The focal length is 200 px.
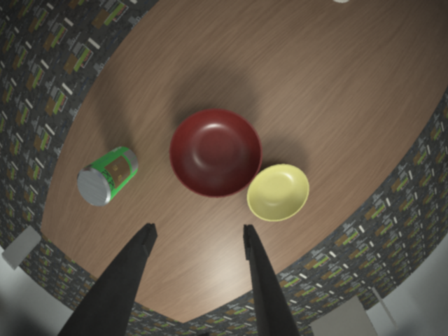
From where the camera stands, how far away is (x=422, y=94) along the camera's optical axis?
0.302 metres

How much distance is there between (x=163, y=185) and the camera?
379mm

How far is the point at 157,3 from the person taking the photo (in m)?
0.253

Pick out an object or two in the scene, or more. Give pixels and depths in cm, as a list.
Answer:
- bowl [216, 152]: 35.3 cm
- can [107, 176]: 25.0 cm

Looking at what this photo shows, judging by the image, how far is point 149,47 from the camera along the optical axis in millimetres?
284

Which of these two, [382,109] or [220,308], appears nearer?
[382,109]

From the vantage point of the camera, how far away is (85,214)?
0.407 m

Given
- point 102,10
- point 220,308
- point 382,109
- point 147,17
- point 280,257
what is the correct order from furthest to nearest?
1. point 220,308
2. point 102,10
3. point 280,257
4. point 382,109
5. point 147,17

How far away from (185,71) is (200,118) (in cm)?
8.9

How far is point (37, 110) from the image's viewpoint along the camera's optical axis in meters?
1.073

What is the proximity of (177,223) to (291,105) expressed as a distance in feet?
1.102

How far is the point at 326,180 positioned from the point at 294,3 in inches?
14.38

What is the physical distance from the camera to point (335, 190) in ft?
1.285

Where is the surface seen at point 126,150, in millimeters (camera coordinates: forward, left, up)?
(335, 183, 33)

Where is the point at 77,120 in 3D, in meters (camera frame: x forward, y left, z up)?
(0.324, 0.310, 0.100)

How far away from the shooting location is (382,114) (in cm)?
32.8

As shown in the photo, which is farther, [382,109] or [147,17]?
[382,109]

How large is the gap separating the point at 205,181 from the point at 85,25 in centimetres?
151.7
